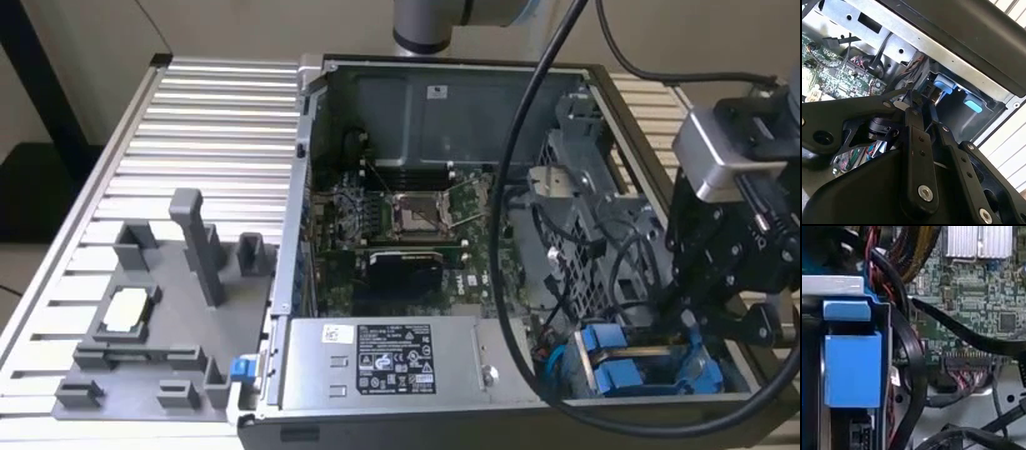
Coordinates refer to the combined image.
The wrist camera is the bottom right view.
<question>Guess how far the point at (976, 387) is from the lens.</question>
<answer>32.8 cm</answer>
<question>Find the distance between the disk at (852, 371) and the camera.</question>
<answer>16.3 cm</answer>
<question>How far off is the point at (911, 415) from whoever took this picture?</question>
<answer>21.0 cm</answer>
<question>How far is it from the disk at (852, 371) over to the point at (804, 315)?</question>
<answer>2.9 cm</answer>
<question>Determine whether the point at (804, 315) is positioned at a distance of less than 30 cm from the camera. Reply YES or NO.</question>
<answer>YES</answer>
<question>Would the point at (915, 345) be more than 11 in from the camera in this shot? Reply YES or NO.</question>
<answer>NO</answer>
